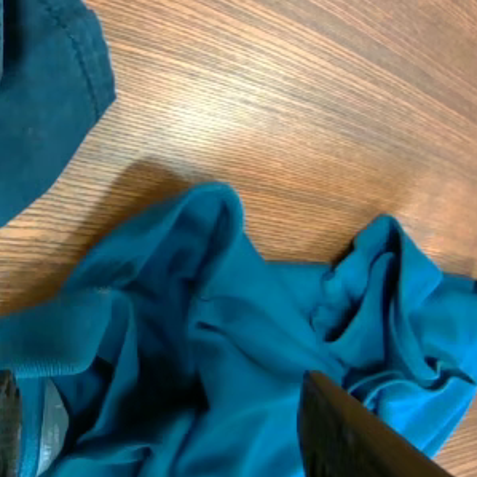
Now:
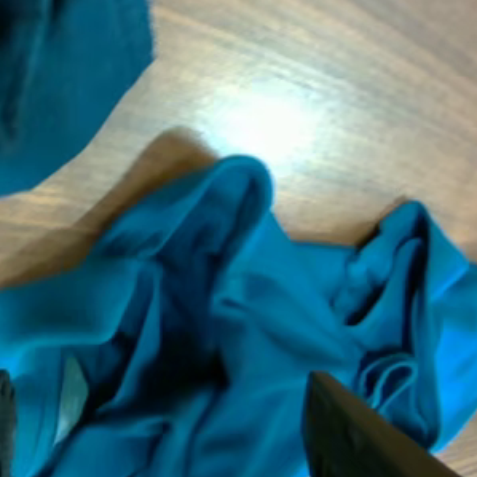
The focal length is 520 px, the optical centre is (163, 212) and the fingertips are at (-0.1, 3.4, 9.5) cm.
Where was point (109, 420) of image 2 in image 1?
[90, 449]
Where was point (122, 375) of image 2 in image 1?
[102, 403]
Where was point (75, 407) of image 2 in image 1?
[57, 437]
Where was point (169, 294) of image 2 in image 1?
[146, 320]
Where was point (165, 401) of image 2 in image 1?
[145, 427]
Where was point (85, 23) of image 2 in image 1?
[45, 68]
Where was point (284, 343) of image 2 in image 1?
[263, 363]
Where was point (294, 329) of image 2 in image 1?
[272, 348]
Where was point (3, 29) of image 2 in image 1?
out of view
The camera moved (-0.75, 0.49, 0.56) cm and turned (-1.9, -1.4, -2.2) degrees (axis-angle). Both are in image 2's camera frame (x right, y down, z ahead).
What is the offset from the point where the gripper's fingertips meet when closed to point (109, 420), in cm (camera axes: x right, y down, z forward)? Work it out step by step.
Match in image 1: (90, 449)
Lens distortion: small
With the camera's turn undone = (90, 449) rotated by (1.9, 1.4, 2.2) degrees = (95, 425)
Disparity in x = 95 - 109 = -14 px
Pixels from centre = 95 - 163 = -68 px
Depth = (focal length * move right - pixels from centre * move ahead) / disparity = (520 * (-0.75) - (-68) * 0.56) / (-14) = (-390 - (-38.08)) / (-14) = -351.92 / (-14) = 25.1 cm
Right of the camera = (x - centre x) * depth / focal length = (109 - 163) * 25.1 / 520 = -2.6 cm
Down from the camera = (y - centre y) * depth / focal length = (420 - 212) * 25.1 / 520 = 10.0 cm
Offset = (right, down, depth) - fingertips = (-2.6, 10.0, 25.1) - (-0.1, 3.4, 9.5) = (-2.5, 6.6, 15.6) cm
Between the fingers? no
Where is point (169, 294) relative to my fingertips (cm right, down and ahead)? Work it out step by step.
Match in image 1: (146, 320)
Lens distortion: small
With the camera's turn undone = (146, 320) rotated by (1.9, 1.4, 2.2) degrees = (155, 302)
Disparity in x = 155 - 169 = -14 px
Pixels from centre = 155 - 163 = -8 px
Depth = (focal length * move right - pixels from centre * move ahead) / disparity = (520 * (-0.75) - (-8) * 0.56) / (-14) = (-390 - (-4.48)) / (-14) = -385.52 / (-14) = 27.5 cm
Right of the camera = (x - centre x) * depth / focal length = (169 - 163) * 27.5 / 520 = 0.3 cm
Down from the camera = (y - centre y) * depth / focal length = (294 - 212) * 27.5 / 520 = 4.3 cm
Offset = (right, down, depth) - fingertips = (0.3, 4.3, 27.5) - (-0.1, 3.4, 9.5) = (0.4, 0.9, 18.0) cm
Between the fingers? no
